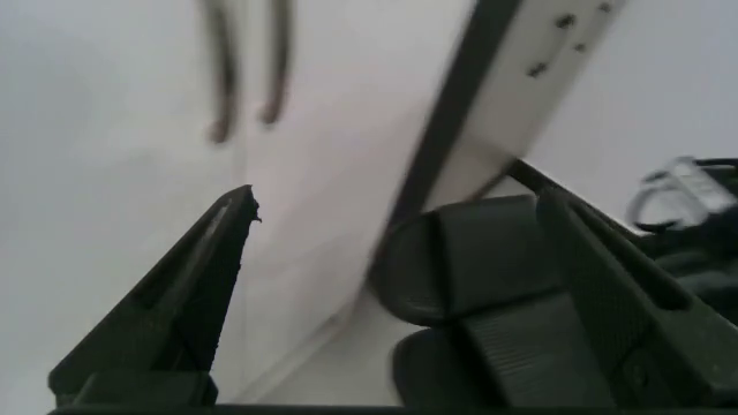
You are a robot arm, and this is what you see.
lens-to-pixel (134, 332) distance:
7.2 cm
